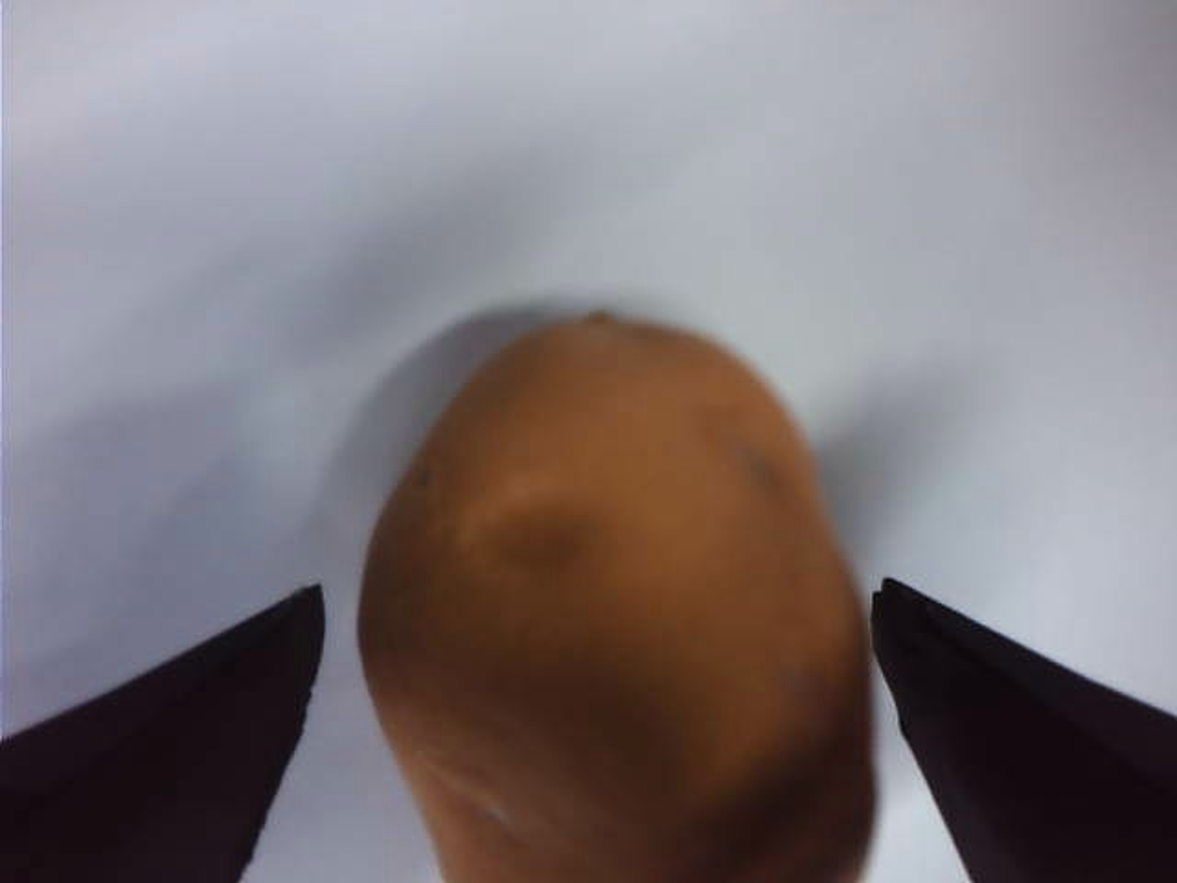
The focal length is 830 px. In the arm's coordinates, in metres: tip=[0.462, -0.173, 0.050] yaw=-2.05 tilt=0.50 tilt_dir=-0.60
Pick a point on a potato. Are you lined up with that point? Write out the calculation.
Potato: at (617, 609)
Going straight down, the gripper lands at: (601, 611)
Error right in the picture ~ 0.000 m
Error up in the picture ~ 0.001 m
Picture right, in the arm's axes = (cos(yaw), sin(yaw)) = (cos(-2.05), sin(-2.05)) = (-0.461, -0.887)
Picture up, in the arm's axes = (-sin(yaw), cos(yaw)) = (0.887, -0.461)
Move = error right * picture right + error up * picture up = 0.000 * (-0.461, -0.887) + 0.001 * (0.887, -0.461) = (0.001, 0.000) m
New position = tip + move = (0.462, -0.173) + (0.001, 0.000) = (0.463, -0.173) m
Distance to move = sqrt(0.001**2 + 0.000**2) = 0.001 m
Lined up (within 0.02 m)? 0.001 < 0.02, so yes
